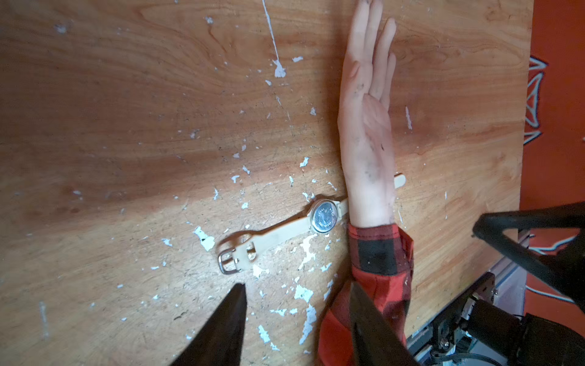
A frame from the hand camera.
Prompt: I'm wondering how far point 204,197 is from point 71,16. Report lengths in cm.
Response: 11.9cm

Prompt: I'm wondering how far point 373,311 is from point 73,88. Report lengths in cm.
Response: 18.5cm

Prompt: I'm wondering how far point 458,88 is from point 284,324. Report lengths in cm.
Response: 36.7cm

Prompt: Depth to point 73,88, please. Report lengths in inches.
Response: 4.6in

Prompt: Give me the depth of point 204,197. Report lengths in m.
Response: 0.155m

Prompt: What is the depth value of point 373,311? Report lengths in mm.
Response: 75mm

